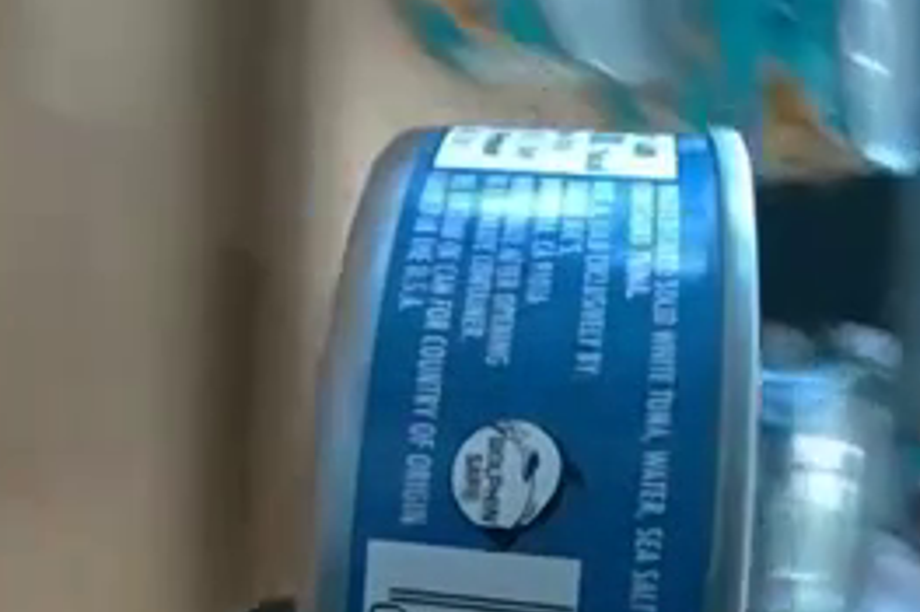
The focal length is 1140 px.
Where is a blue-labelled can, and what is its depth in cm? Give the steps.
Position in the image: (533, 487)
Edges: (319, 505), (748, 540)
Apparent size = sqrt((748 - 319)^2 + (540 - 505)^2) = 430 px
Actual size ≈ 3.2 cm
Distance from the camera = focal length * actual size / apparent size = 1140 * 3.2 / 430 = 8.5 cm
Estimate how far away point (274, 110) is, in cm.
26.3
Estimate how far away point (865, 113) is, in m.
0.28
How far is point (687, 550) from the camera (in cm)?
8.2
